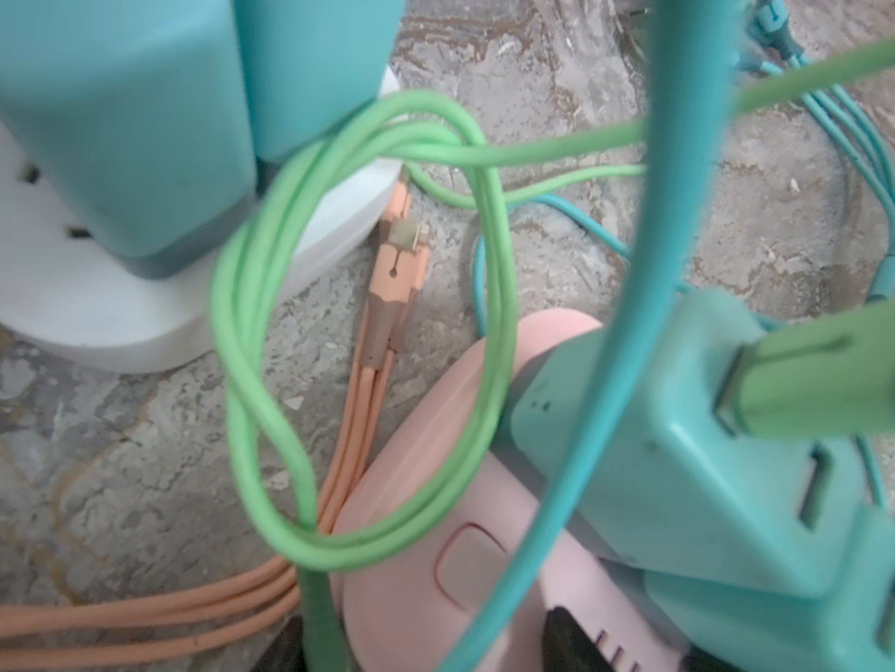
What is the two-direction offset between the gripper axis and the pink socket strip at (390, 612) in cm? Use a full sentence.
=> The alignment correction needed for the pink socket strip at (390, 612) in the gripper frame is 1 cm to the left and 1 cm up.
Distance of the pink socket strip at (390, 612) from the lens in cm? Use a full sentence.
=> From where the picture was taken, the pink socket strip at (390, 612) is about 9 cm away.
